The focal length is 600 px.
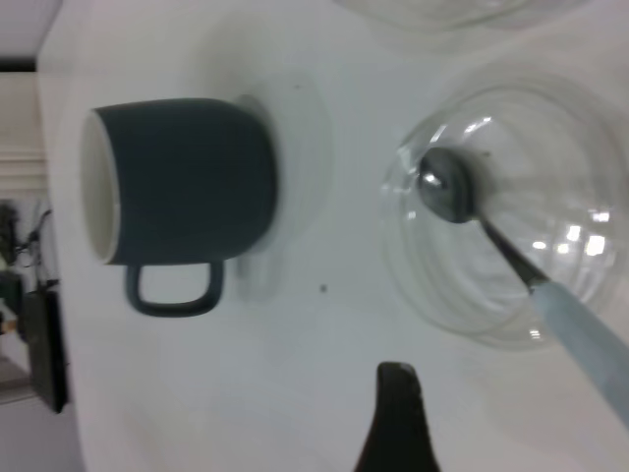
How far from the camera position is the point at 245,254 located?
1.211 feet

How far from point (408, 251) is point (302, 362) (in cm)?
11.0

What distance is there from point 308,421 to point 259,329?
0.06 meters

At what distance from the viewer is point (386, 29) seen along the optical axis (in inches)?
9.62

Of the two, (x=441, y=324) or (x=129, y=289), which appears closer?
(x=441, y=324)

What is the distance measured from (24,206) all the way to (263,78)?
1347mm

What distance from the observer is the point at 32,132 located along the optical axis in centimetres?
83.8

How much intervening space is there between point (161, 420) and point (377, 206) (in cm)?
36.6

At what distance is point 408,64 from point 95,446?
71.3cm

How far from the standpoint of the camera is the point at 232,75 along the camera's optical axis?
359mm

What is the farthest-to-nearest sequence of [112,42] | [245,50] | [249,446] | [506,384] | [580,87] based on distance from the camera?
1. [112,42]
2. [249,446]
3. [245,50]
4. [506,384]
5. [580,87]

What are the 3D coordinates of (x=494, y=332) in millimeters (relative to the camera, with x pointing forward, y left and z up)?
(214, -66, -33)

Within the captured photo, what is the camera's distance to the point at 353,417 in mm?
292

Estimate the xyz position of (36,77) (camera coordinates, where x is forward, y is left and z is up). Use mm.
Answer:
(838, 378, 228)

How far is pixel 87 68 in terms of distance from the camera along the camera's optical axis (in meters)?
0.62

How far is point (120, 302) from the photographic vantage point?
610 millimetres

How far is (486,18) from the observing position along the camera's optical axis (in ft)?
0.67

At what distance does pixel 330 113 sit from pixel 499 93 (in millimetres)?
97

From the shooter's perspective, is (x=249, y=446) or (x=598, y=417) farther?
(x=249, y=446)

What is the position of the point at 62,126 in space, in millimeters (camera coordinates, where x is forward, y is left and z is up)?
(742, 304, 142)

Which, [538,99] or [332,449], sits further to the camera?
[332,449]

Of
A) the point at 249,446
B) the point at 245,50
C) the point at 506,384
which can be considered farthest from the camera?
the point at 249,446

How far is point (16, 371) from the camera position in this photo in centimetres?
259.4
